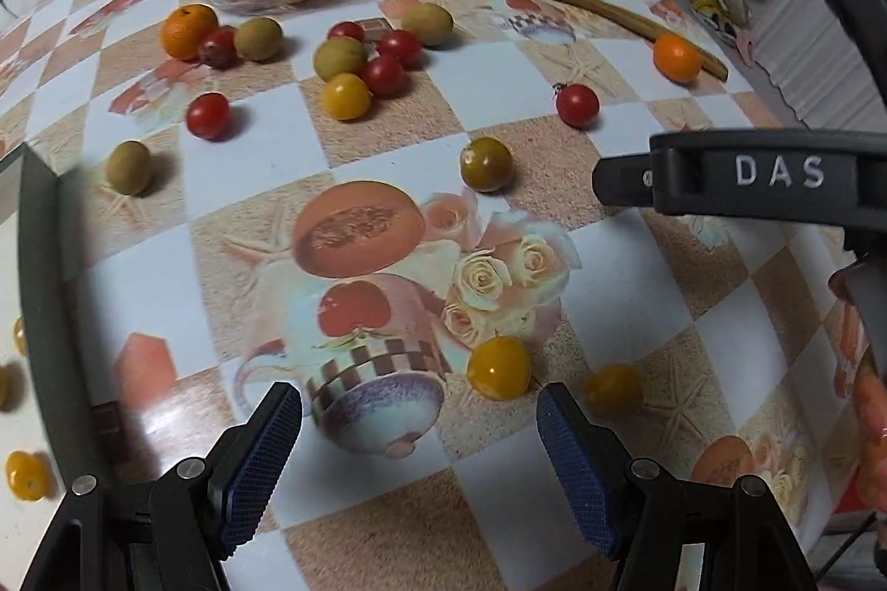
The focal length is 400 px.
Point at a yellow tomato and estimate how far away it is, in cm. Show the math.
Pixel: (497, 369)
Endpoints: (466, 369), (532, 369)
Apparent size = 532 − 466 = 66 px
Physical size ≈ 2.2 cm
Distance from the camera = focal length × physical size ÷ apparent size = 400 × 2.2 ÷ 66 = 13.3 cm
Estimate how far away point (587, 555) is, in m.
0.119
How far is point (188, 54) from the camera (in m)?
0.173
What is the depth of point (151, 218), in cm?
14.8
